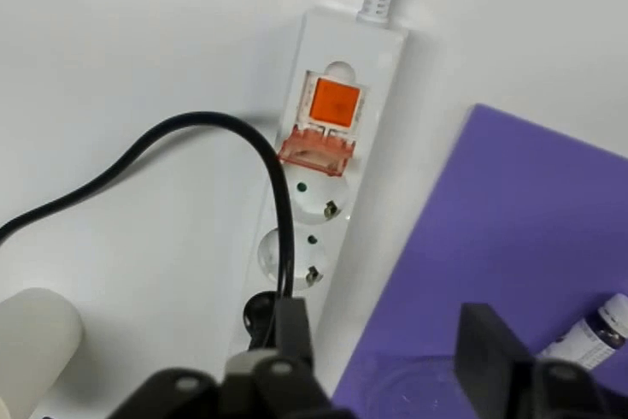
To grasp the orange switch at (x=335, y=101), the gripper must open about 2 cm.
